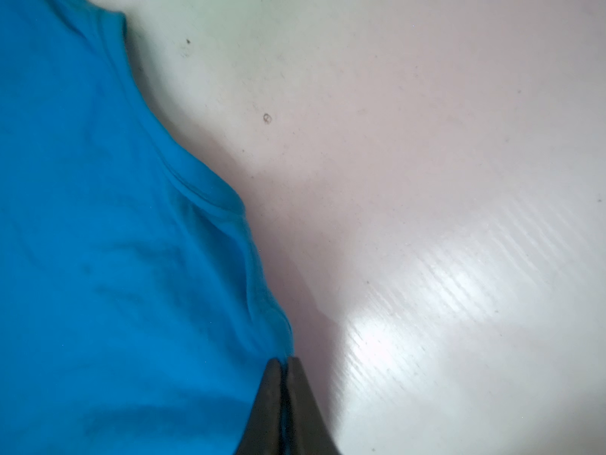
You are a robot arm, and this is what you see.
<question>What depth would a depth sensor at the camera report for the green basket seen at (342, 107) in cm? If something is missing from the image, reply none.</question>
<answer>none</answer>
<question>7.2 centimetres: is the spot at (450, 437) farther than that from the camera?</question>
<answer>Yes</answer>
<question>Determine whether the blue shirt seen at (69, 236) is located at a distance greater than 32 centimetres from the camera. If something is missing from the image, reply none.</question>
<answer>No</answer>
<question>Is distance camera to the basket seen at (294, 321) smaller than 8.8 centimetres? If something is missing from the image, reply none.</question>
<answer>none</answer>
